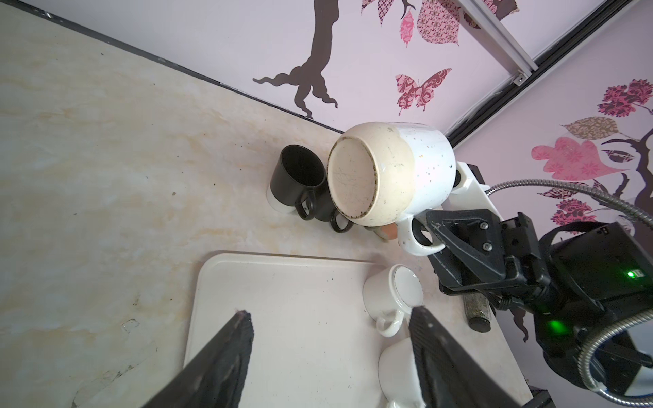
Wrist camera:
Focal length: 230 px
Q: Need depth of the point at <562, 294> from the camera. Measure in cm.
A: 24.2 centimetres.
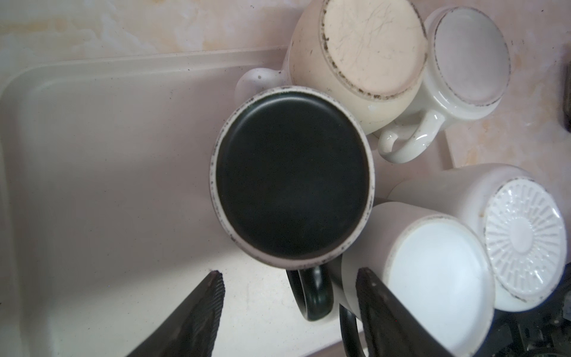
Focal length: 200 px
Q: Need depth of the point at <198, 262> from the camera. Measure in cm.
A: 16.6 centimetres.
